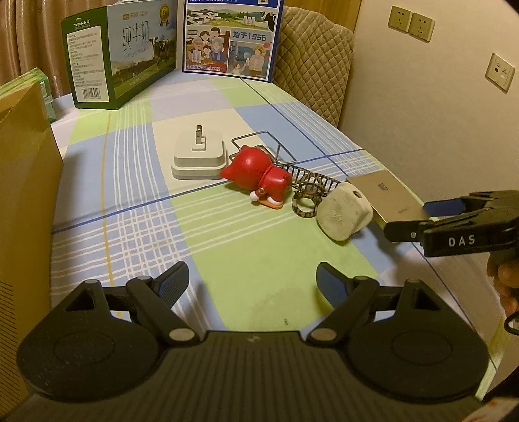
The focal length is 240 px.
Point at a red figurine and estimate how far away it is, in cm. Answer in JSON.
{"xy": [253, 170], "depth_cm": 24.2}
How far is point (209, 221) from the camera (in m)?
0.23
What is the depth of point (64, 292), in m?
0.15
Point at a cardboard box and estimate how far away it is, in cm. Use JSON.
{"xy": [119, 47], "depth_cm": 30.8}
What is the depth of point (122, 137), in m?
0.31
